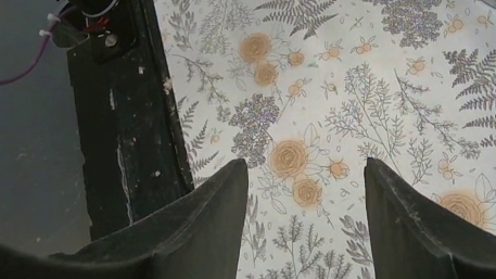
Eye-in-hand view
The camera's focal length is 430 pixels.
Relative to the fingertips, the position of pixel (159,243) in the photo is lower.
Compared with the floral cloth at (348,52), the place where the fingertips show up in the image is lower.
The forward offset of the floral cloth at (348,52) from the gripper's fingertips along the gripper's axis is 27.0 centimetres.
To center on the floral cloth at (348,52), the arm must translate right.
